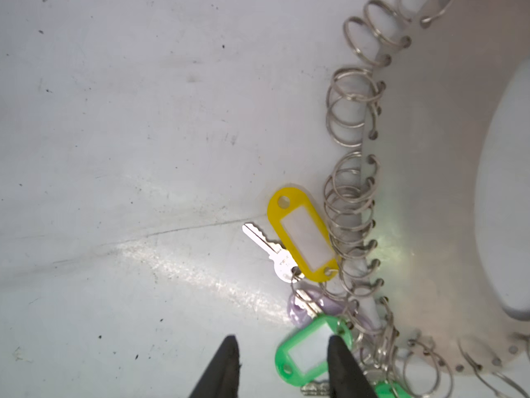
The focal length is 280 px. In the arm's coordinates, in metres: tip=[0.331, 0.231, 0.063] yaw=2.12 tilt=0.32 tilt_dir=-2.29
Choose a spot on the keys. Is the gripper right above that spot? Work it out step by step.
Keys: at (268, 247)
Where the gripper would land: (287, 280)
Offset right in the image ~ -0.010 m
Offset up in the image ~ 0.017 m
Image right, in the arm's axes = (cos(yaw), sin(yaw)) = (cos(2.12), sin(2.12)) = (-0.522, 0.853)
Image up, in the arm's axes = (-sin(yaw), cos(yaw)) = (-0.853, -0.522)
Move = offset right * image right + offset up * image up = -0.010 * (-0.522, 0.853) + 0.017 * (-0.853, -0.522) = (-0.009, -0.017) m
Goal = tip + move = (0.331, 0.231) + (-0.009, -0.017) = (0.322, 0.214) m
Distance to move = sqrt((-0.009)**2 + (-0.017)**2) = 0.019 m
Lined up (within 0.02 m)? 0.019 < 0.02, so yes
